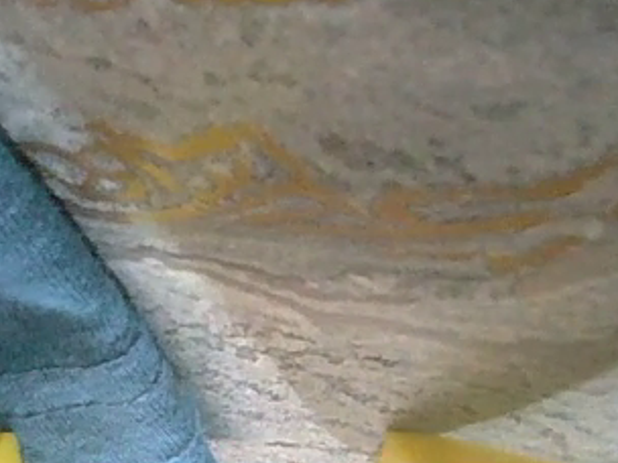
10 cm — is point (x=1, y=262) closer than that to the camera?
Yes
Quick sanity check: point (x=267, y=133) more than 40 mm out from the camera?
Yes
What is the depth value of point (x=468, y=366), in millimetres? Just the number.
79
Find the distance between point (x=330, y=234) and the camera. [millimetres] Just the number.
69
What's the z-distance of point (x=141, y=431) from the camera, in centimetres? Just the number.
8.8
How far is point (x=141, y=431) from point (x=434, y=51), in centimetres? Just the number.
5.6
